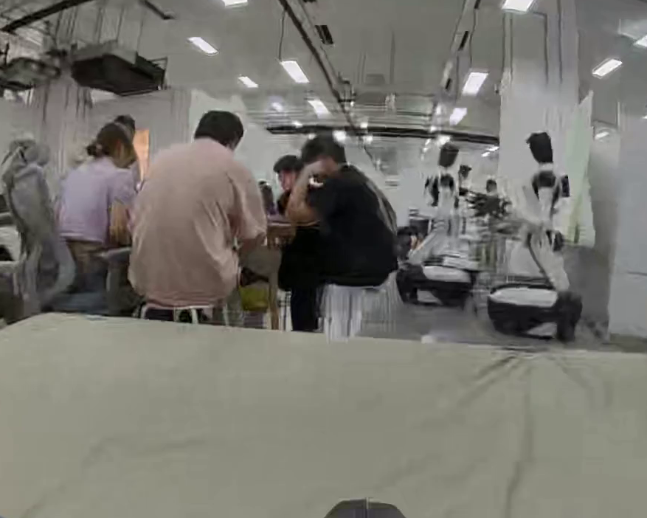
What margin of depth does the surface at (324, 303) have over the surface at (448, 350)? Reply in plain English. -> Behind the surface at (448, 350), at a greater camera distance, sits the surface at (324, 303), by 131.9 cm.
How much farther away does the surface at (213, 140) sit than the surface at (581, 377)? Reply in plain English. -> Along the optical axis, the surface at (213, 140) is offset behind the surface at (581, 377) by 84.7 cm.
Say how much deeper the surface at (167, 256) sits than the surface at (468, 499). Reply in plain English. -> The surface at (167, 256) sits deeper in the scene than the surface at (468, 499), by 104.7 cm.
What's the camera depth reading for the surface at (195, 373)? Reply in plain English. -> The range from the camera to the surface at (195, 373) is 78.4 cm.
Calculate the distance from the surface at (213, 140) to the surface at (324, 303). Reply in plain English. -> The segment joining the surface at (213, 140) and the surface at (324, 303) has a length of 106.0 cm.
